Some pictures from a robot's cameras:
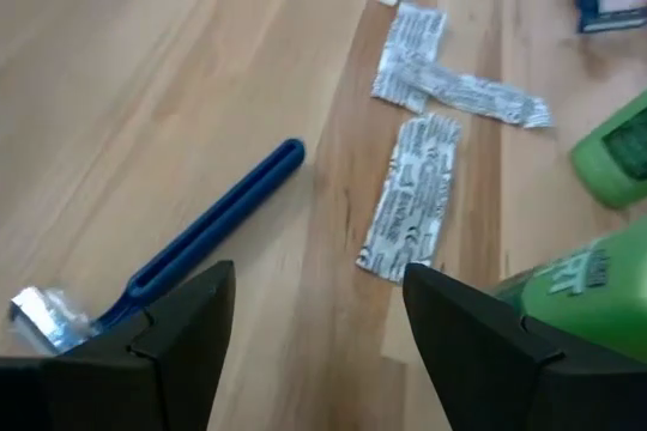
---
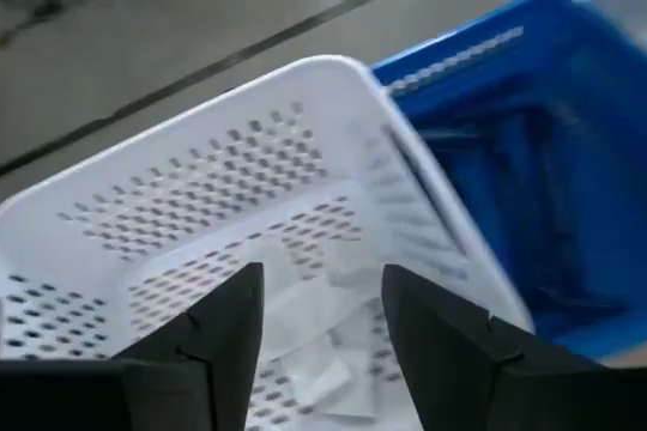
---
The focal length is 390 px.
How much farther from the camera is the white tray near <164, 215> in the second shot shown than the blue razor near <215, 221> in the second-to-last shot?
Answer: 8.1cm.
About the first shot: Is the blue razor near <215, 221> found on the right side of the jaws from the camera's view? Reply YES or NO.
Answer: NO.
